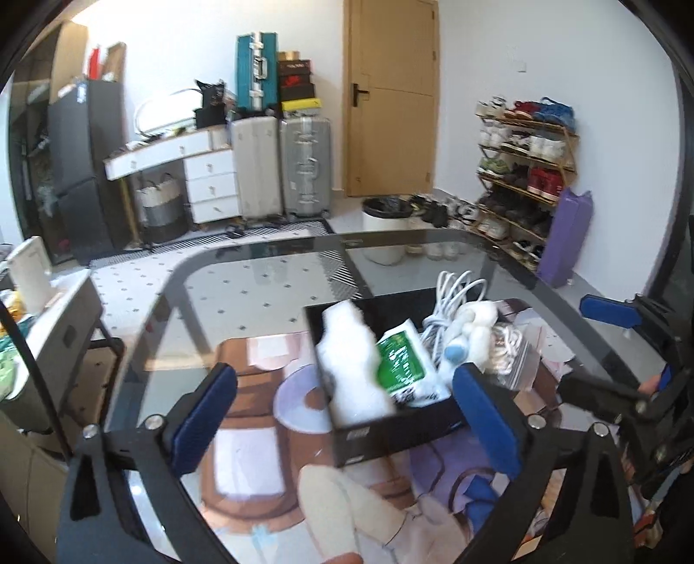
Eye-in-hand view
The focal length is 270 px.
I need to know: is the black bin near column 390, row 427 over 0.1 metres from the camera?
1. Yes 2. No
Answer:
1
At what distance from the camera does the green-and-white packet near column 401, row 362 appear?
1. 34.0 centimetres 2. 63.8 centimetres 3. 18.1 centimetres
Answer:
3
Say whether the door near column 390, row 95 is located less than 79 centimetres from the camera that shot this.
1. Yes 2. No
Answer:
2
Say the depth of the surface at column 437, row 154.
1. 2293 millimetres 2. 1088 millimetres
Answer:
1
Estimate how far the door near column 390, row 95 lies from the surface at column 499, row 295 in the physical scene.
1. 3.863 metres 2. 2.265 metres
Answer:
2
